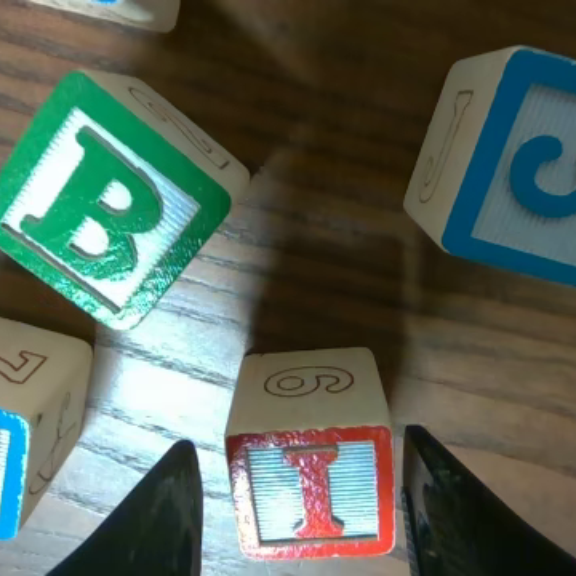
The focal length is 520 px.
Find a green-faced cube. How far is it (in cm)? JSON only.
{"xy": [117, 189], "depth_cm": 7.7}
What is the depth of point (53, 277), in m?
0.08
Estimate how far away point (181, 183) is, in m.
0.08
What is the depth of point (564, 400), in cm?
12.0
